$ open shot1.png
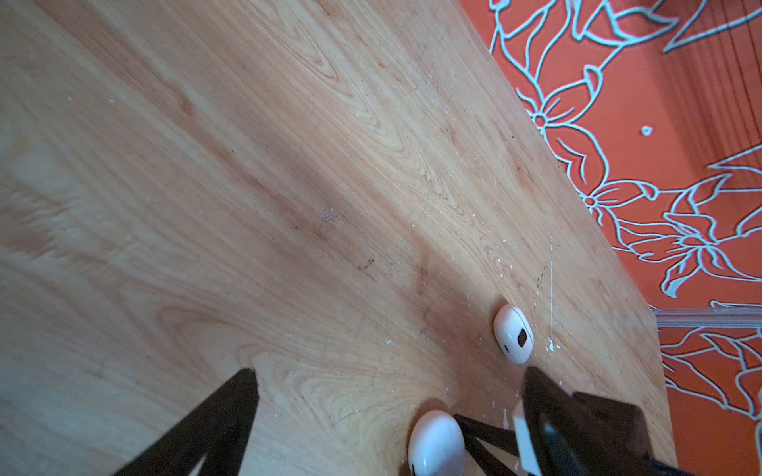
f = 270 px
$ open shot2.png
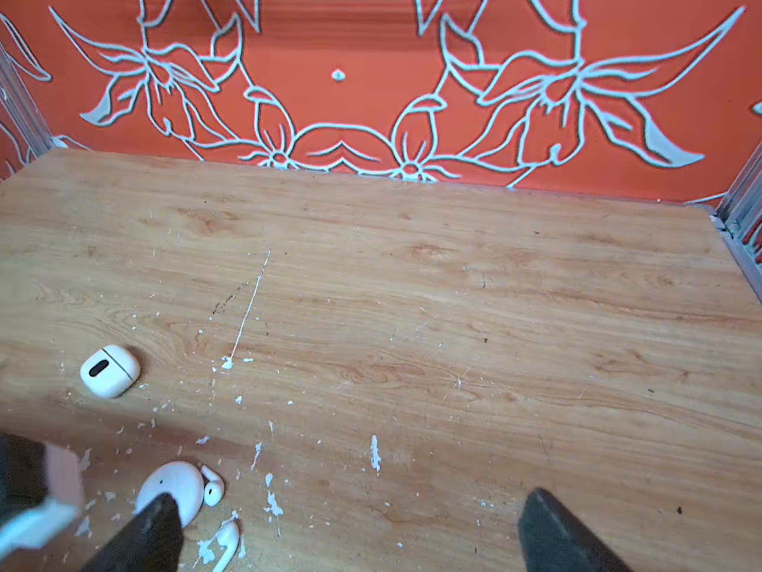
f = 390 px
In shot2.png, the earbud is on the left.
